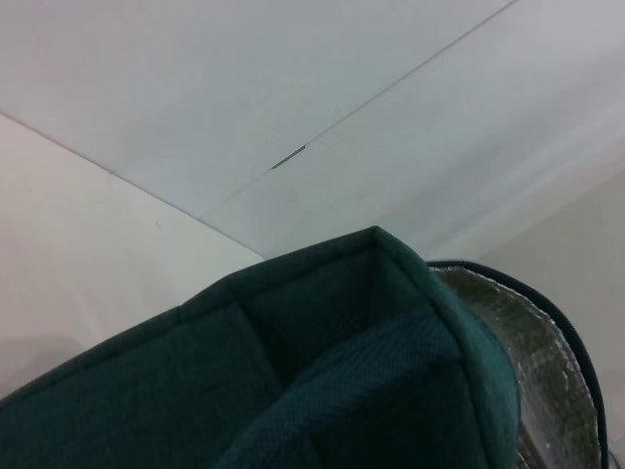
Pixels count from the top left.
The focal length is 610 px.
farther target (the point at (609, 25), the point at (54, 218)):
point at (609, 25)
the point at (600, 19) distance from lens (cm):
72.6
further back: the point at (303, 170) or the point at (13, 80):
point at (303, 170)
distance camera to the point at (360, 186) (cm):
81.4
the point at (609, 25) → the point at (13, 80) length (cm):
67.4
